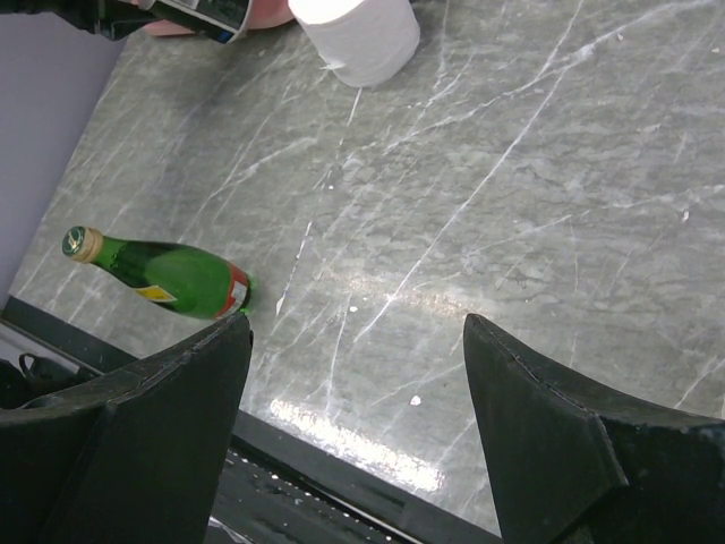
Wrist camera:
Q: width of the green bottle less than 0.1m? Answer yes or no.
A: Yes.
Q: Using the white roll as the anchor, say whether the green bottle is right or left of it in the image.
A: Left.
Q: Image question: is the white roll up or down from the green bottle?
A: Up.
